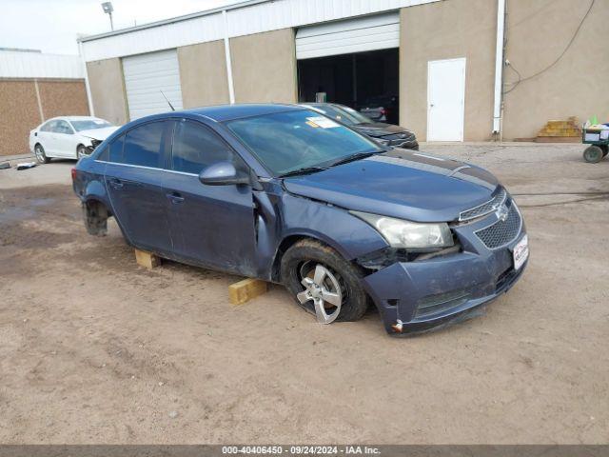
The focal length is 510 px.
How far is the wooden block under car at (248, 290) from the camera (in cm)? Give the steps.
Edge pixels: (229, 297), (266, 282)
Physical span ≈ 35.0 cm
Span in the image = √((266 − 229)² + (297 − 282)²) = 40 px
Distance = focal length × physical span / span in the image = 510 × 35.0 / 40 = 446.2 cm
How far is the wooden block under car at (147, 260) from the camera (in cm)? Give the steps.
Edge pixels: (134, 255), (161, 263)
Physical span ≈ 29.7 cm
Span in the image = √((161 − 134)² + (263 − 255)²) = 28 px
Distance = focal length × physical span / span in the image = 510 × 29.7 / 28 = 541.0 cm
